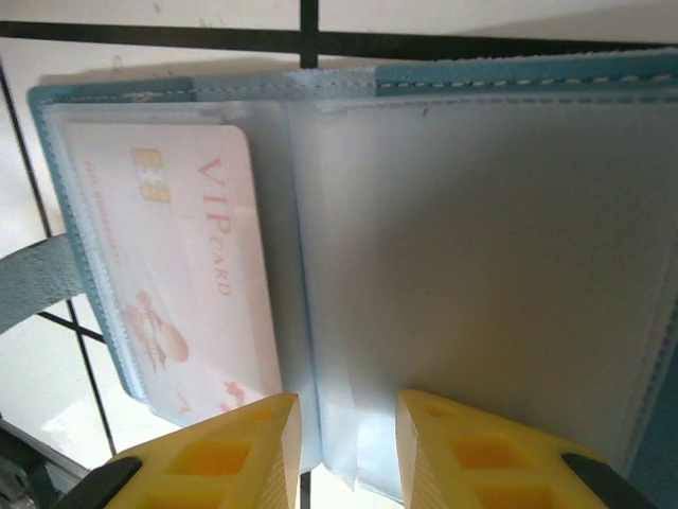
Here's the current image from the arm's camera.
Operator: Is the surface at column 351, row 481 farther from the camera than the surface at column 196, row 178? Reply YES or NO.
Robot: YES
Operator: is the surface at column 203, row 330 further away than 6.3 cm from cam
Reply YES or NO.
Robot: YES
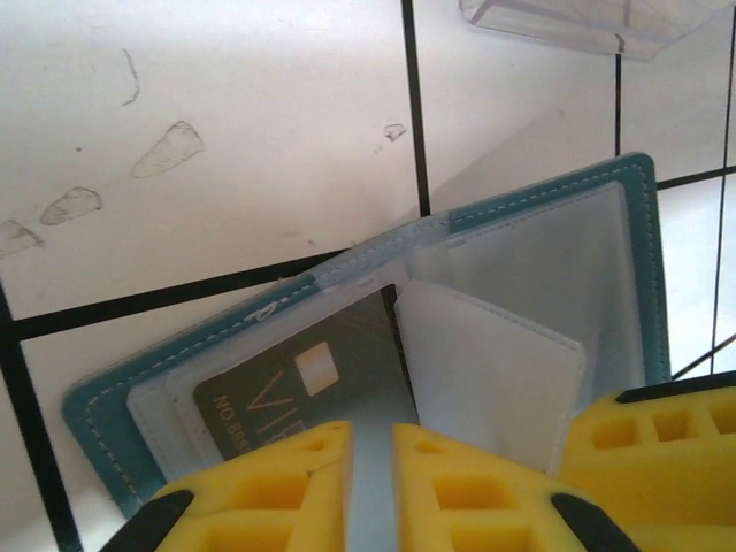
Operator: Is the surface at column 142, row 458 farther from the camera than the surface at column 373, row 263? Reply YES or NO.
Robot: NO
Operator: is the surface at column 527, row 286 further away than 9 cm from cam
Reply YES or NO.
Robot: YES
